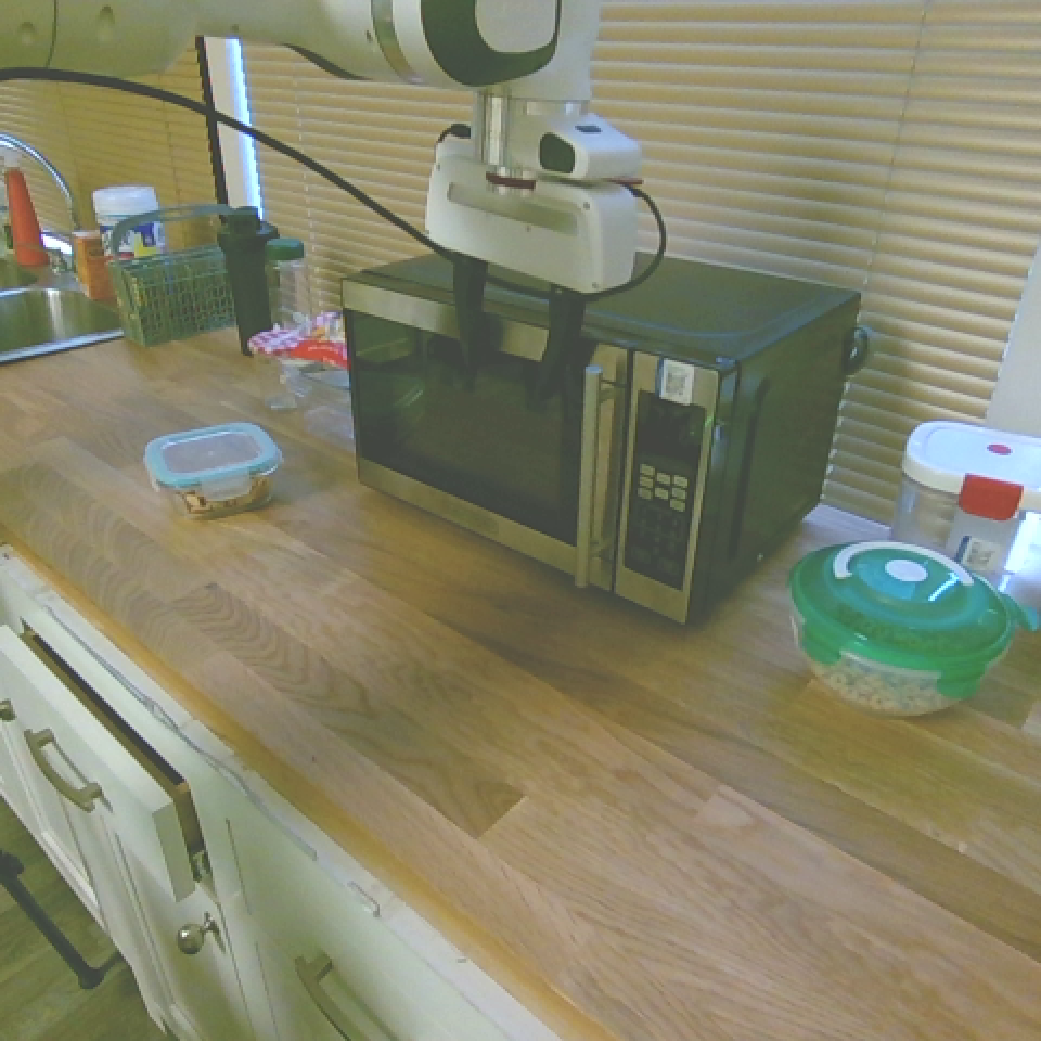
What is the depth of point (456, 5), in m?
0.499
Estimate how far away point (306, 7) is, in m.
0.559
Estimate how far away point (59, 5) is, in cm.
36.0
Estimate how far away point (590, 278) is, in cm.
62.0
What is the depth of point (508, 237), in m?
0.667
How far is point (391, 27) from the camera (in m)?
0.523
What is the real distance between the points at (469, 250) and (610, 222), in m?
0.149
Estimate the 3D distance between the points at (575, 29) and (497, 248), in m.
0.161
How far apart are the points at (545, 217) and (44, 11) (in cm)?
35.7
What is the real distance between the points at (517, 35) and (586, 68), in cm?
9.1
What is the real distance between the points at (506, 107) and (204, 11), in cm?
19.9
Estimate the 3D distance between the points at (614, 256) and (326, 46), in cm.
23.7
